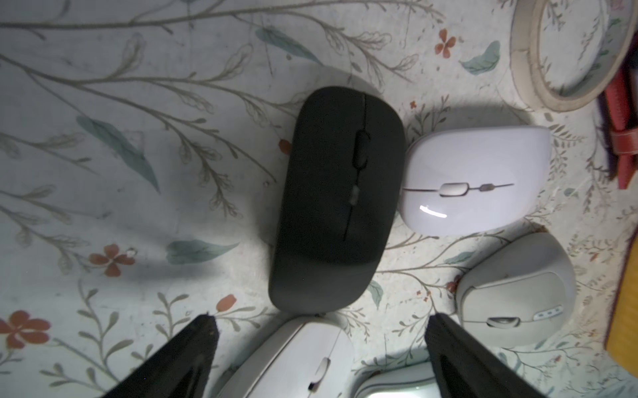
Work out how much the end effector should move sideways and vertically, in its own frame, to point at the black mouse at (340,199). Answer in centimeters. right: 0.9 centimeters, then up: 4.3 centimeters
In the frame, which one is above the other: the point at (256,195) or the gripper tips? the point at (256,195)
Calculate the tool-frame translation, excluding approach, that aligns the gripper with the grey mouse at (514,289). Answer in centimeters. right: 13.1 centimeters, then down: 3.1 centimeters
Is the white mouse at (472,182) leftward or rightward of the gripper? right
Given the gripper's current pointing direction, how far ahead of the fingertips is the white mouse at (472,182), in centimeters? 4.6 centimeters
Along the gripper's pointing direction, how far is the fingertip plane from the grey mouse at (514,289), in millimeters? 45 millimeters
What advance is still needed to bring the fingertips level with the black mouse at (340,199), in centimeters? 2.5 centimeters
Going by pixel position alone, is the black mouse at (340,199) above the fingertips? yes
